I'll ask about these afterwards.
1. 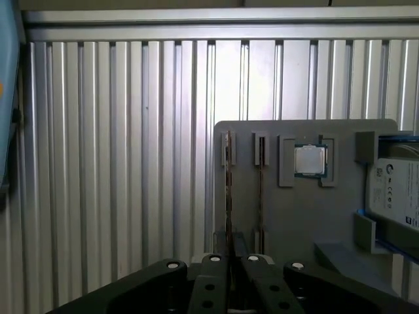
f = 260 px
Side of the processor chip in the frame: right.
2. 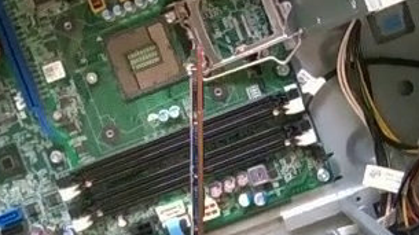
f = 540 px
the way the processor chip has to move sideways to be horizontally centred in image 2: right.
